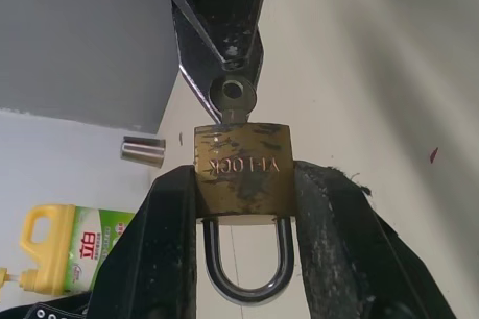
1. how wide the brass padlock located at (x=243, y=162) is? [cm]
2.2 cm
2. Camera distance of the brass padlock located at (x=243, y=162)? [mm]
94 mm
